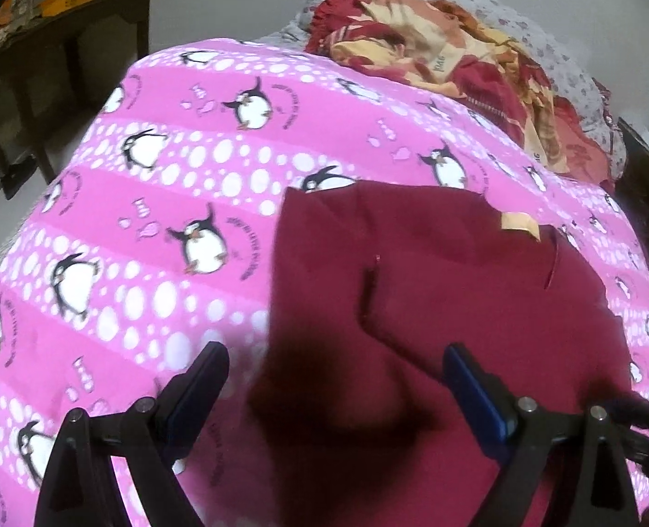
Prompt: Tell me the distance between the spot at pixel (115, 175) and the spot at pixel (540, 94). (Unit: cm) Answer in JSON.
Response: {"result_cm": 93.2}

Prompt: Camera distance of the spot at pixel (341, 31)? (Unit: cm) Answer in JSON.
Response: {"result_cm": 42.7}

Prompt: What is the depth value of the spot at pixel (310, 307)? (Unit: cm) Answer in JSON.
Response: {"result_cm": 17.0}

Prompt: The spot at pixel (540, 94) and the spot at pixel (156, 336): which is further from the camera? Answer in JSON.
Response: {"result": "spot at pixel (540, 94)"}

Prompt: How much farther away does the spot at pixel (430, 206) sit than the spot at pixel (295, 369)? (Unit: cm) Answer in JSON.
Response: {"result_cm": 6.4}

